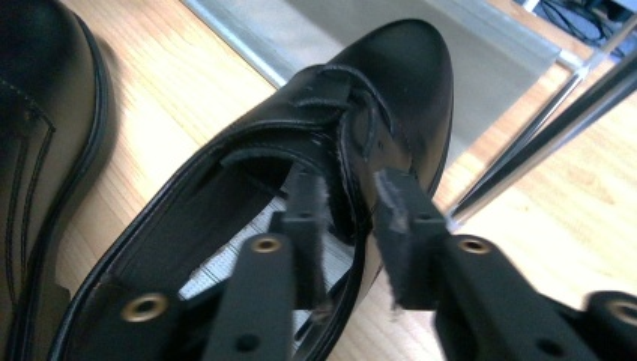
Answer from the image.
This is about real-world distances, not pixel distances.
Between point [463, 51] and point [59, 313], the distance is 365mm.
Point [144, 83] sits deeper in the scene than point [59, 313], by 85mm.
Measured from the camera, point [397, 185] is 95mm away.
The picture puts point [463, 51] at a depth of 316mm.
